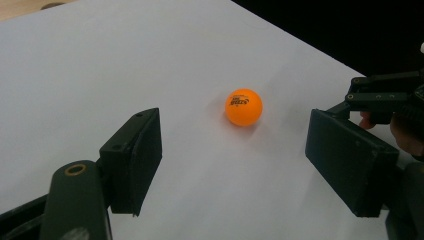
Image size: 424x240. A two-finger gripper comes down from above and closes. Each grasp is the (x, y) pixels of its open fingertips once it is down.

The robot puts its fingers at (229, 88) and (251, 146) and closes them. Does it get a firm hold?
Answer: Yes

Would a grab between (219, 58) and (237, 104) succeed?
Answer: No

